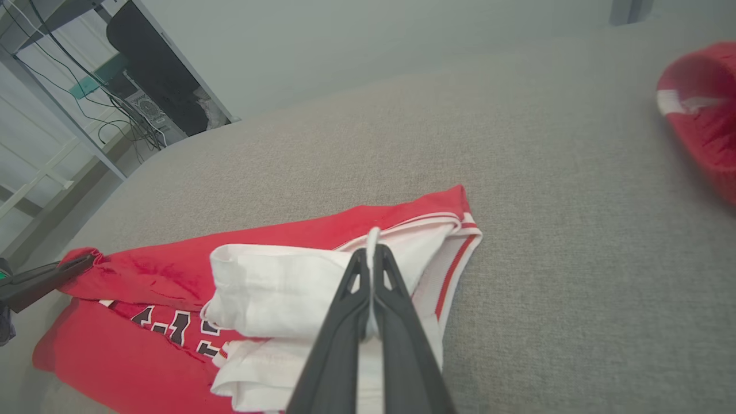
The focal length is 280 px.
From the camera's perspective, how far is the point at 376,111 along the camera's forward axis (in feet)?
1.044

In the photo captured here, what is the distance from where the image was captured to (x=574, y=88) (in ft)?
0.748

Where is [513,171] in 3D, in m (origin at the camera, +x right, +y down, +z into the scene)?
(0.101, -0.024, 0.196)

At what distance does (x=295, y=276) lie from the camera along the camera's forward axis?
0.125 meters

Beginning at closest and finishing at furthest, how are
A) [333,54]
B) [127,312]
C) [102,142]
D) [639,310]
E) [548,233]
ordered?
[639,310] → [548,233] → [127,312] → [333,54] → [102,142]

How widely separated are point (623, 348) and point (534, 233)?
66 millimetres

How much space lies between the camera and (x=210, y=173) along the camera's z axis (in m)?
0.391

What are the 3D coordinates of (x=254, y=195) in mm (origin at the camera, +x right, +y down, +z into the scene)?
(-120, -10, 302)

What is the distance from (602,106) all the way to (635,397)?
0.619 feet

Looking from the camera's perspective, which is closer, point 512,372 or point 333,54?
point 512,372

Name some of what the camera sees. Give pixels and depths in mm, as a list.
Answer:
- metal rack (64,113): 1021 mm
- plain grey wall (345,45): 620 mm

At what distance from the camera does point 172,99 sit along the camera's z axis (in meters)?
1.111

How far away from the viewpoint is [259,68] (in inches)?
27.78

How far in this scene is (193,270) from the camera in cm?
24.4

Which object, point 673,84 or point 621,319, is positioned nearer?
point 621,319

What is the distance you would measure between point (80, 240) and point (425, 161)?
584 mm

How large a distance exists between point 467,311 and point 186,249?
0.255 meters

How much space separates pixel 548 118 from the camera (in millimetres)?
216
